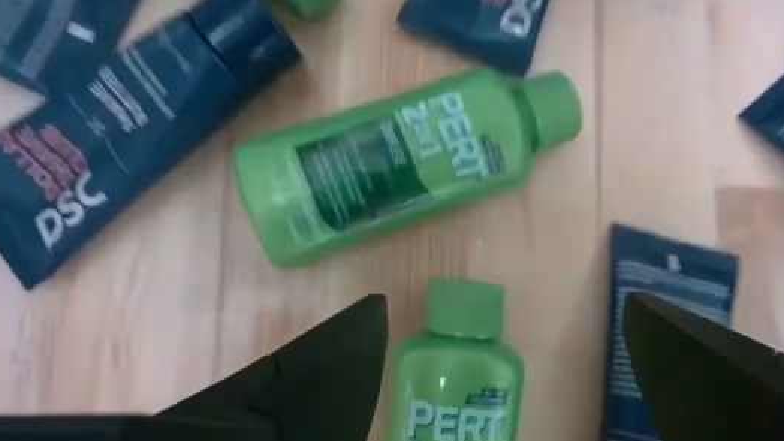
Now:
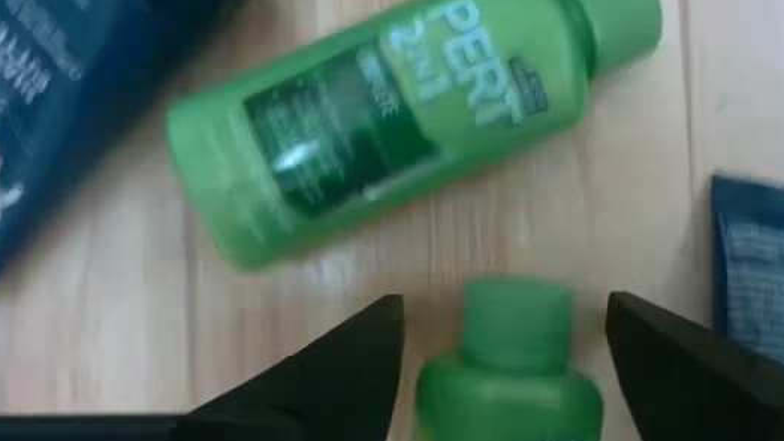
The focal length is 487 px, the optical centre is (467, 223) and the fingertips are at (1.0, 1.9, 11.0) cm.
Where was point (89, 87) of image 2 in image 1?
[175, 125]
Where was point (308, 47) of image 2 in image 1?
[344, 114]
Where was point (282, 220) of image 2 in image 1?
[316, 231]
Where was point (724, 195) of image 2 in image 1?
[620, 238]
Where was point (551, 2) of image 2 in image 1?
[510, 101]
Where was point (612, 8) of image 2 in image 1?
[549, 108]
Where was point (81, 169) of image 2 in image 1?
[142, 186]
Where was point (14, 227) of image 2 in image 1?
[92, 223]
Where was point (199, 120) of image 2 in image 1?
[263, 156]
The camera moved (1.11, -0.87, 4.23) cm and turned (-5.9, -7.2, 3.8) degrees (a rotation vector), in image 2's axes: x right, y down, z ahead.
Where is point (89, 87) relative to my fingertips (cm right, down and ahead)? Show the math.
In image 1: (175, 125)
Lens distortion: small
With the camera's turn undone = (175, 125) rotated by (5.9, 7.2, -3.8) degrees = (240, 97)
Parallax in x = 240 - 89 = 151 px
Pixels from centre = 240 - 467 = -227 px
Depth = (focal length * move right - pixels from centre * move ahead) / parallax = (487 * 1.11 - (-227) * 4.23) / 151 = (540.57 - (-960.21)) / 151 = 1500.78 / 151 = 9.9 cm
Right of the camera = (x - centre x) * depth / focal length = (89 - 467) * 9.9 / 487 = -7.7 cm
Down from the camera = (y - centre y) * depth / focal length = (87 - 223) * 9.9 / 487 = -2.8 cm
From the fingertips = (right, down, depth) - fingertips = (-7.7, -2.8, 9.9) - (1.0, 1.9, 11.0) = (-8.7, -4.7, -1.1) cm
Between the fingers? no
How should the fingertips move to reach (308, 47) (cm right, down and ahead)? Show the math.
In image 1: (344, 114)
Lens distortion: small
With the camera's turn undone = (344, 114) rotated by (5.9, 7.2, -3.8) degrees = (396, 70)
Parallax in x = 396 - 308 = 88 px
Pixels from centre = 396 - 467 = -71 px
Depth = (focal length * move right - pixels from centre * move ahead) / parallax = (487 * 1.11 - (-71) * 4.23) / 88 = (540.57 - (-300.33)) / 88 = 840.9 / 88 = 9.6 cm
Right of the camera = (x - centre x) * depth / focal length = (308 - 467) * 9.6 / 487 = -3.1 cm
Down from the camera = (y - centre y) * depth / focal length = (47 - 223) * 9.6 / 487 = -3.5 cm
From the fingertips = (right, down, depth) - fingertips = (-3.1, -3.5, 9.6) - (1.0, 1.9, 11.0) = (-4.1, -5.4, -1.4) cm
Between the fingers? no
